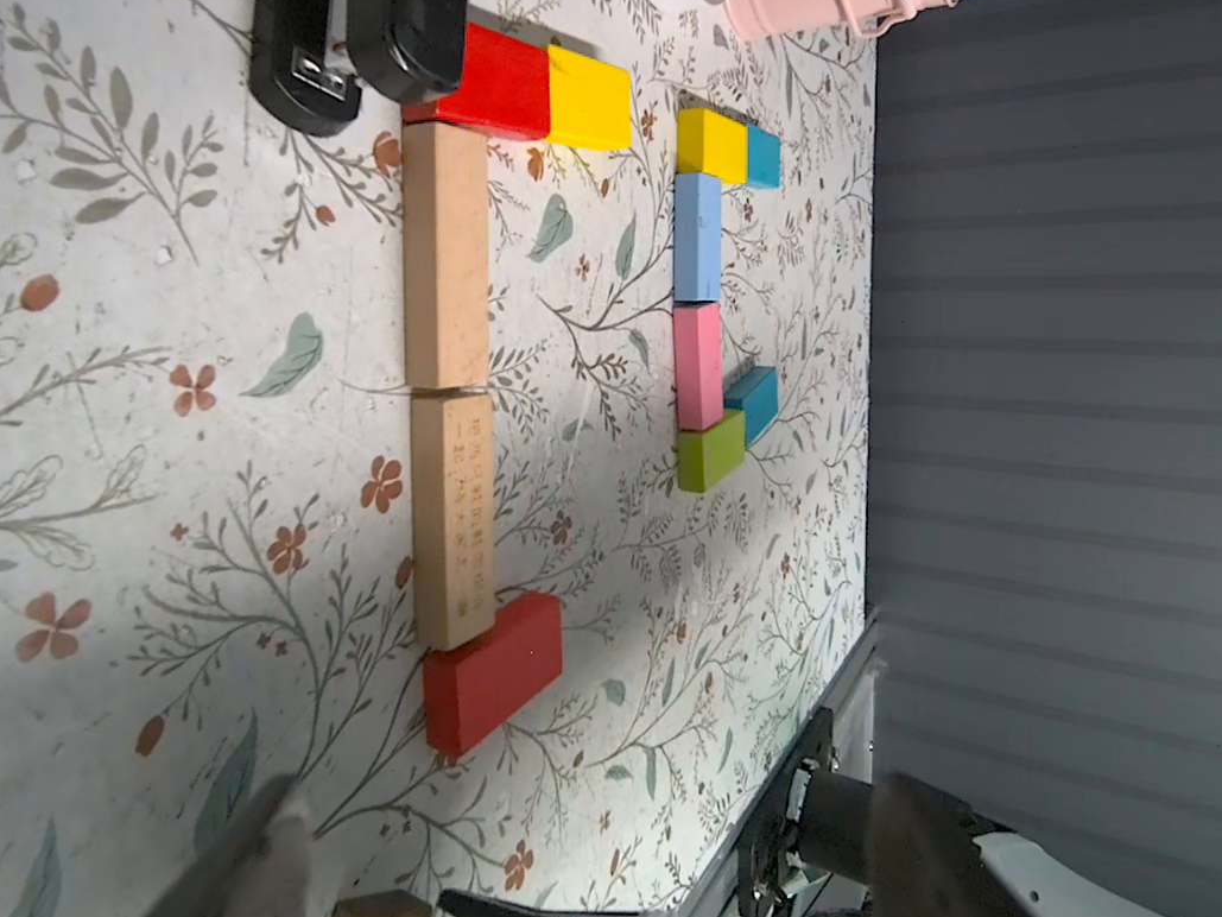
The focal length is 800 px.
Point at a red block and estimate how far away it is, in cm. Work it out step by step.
Position in the image: (481, 678)
Edge pixels: (426, 719), (560, 616)
Span in the image = sqrt((560 - 426)^2 + (719 - 616)^2) = 169 px
Physical span ≈ 6.1 cm
Depth = focal length * physical span / span in the image = 800 * 6.1 / 169 = 28.9 cm
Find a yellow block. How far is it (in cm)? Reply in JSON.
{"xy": [591, 109], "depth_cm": 30.5}
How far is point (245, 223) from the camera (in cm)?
19.8
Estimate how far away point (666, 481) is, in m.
0.410
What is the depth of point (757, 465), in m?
0.529
